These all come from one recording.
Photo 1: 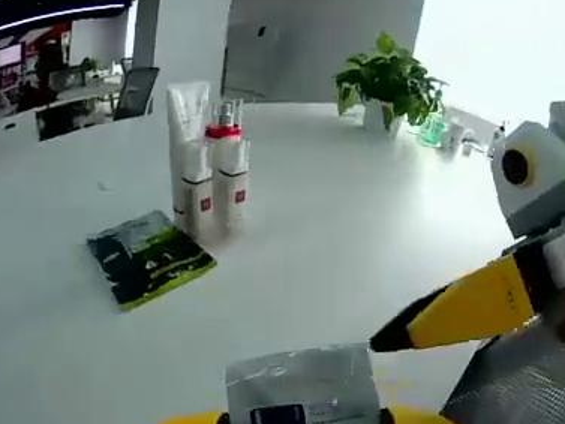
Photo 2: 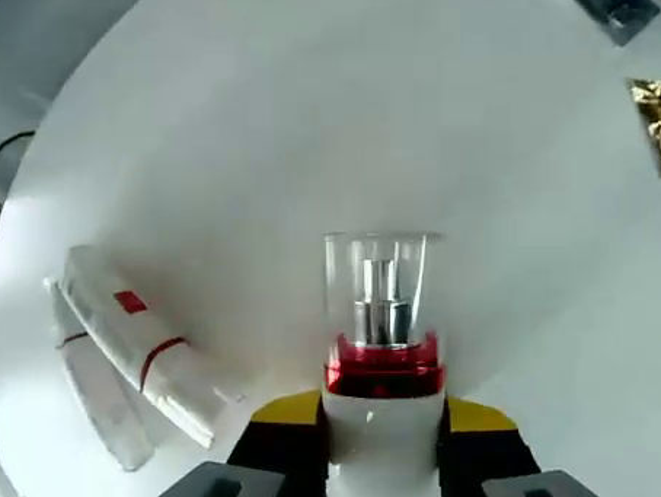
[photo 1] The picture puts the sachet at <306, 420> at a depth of 99 millimeters.
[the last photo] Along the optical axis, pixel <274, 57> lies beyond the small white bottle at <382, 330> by 39 millimeters.
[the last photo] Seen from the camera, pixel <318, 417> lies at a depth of 85 millimeters.
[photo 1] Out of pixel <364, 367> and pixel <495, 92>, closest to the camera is pixel <364, 367>.
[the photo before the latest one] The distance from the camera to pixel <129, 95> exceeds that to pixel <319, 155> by 1224 millimeters.
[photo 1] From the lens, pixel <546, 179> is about 134 millimeters away.
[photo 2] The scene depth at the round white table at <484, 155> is 110 millimeters.
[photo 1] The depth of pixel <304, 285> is 324 millimeters.
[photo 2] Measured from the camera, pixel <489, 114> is 109 millimeters away.
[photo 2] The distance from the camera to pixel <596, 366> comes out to 99 millimeters.
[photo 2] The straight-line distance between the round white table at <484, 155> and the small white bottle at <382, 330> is 81 millimeters.
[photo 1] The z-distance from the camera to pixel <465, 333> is 87 millimeters.
